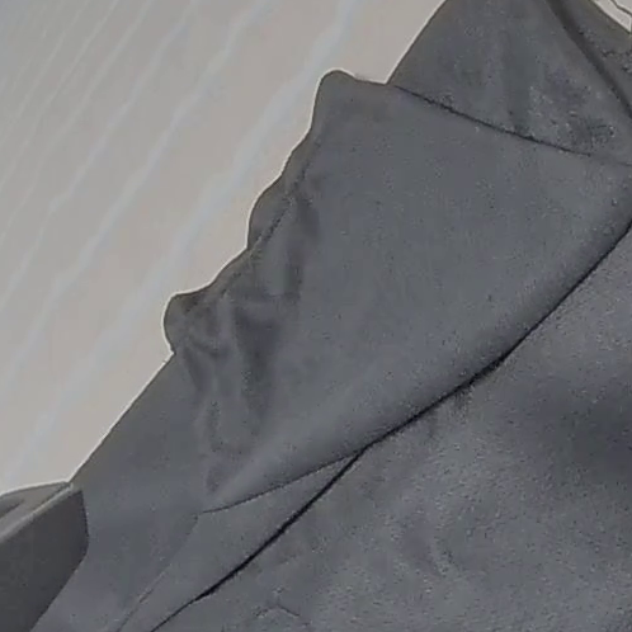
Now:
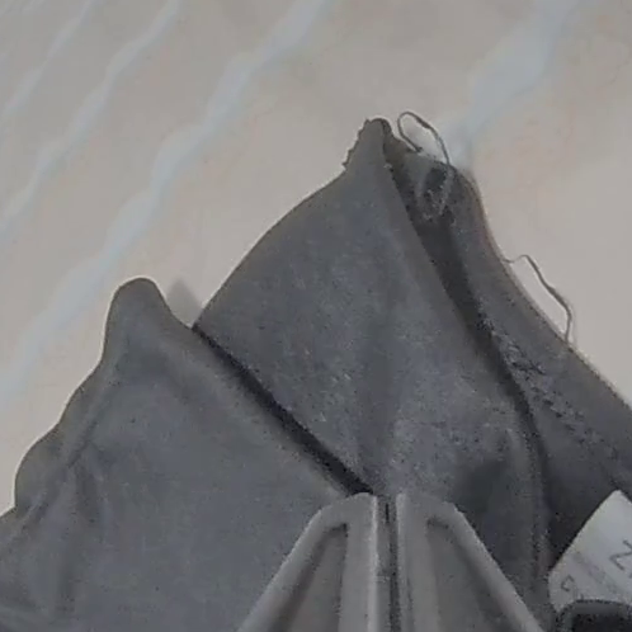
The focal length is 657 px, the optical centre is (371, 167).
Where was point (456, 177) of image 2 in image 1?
out of view
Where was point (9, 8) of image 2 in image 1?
out of view
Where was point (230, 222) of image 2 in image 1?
[405, 24]
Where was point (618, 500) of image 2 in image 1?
out of view
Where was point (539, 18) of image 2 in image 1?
out of view
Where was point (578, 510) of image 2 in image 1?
out of view
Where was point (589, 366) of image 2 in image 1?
out of view
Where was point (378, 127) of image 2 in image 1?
out of view
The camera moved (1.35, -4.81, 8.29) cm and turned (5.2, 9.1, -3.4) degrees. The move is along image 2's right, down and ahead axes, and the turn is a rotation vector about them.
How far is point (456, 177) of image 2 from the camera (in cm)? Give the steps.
In image 1: out of view, so can't triangulate
Estimated depth ≈ 13.8 cm
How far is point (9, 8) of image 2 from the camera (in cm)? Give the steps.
In image 1: out of view, so can't triangulate
Estimated depth ≈ 40.9 cm
